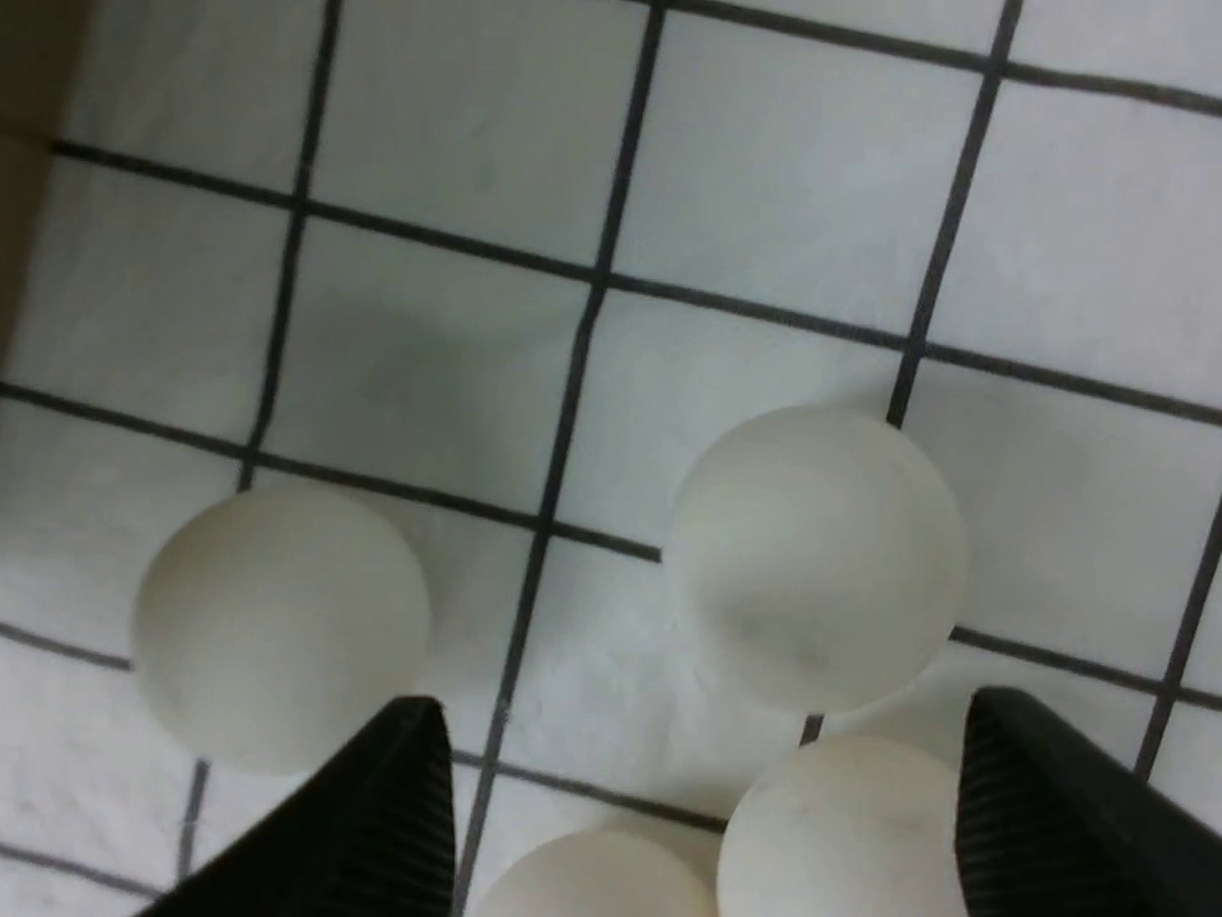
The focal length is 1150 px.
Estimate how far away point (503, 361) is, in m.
0.17
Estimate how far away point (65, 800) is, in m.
0.20
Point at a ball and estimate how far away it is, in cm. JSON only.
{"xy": [284, 594], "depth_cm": 14.8}
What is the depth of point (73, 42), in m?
0.17
